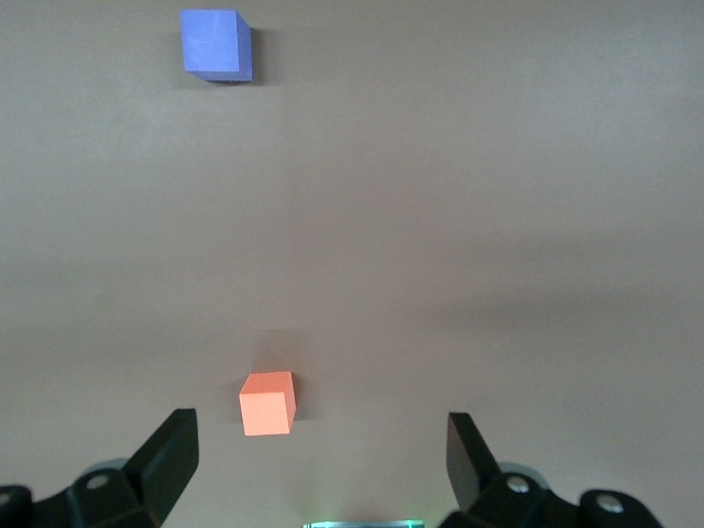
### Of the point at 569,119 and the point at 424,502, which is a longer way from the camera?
The point at 424,502 is deeper.

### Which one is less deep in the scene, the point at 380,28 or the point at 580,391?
The point at 380,28 is nearer.

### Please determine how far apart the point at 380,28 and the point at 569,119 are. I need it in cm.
Roughly 25.9 cm in a straight line.

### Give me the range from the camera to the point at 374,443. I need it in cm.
Roughly 64.5 cm.

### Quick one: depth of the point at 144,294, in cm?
Estimated at 58.5 cm.

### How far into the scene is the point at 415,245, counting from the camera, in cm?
Maybe 56.7 cm.

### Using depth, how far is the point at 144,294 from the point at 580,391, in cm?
Around 63.9 cm, point to point.

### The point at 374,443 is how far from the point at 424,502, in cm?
Close to 13.5 cm.

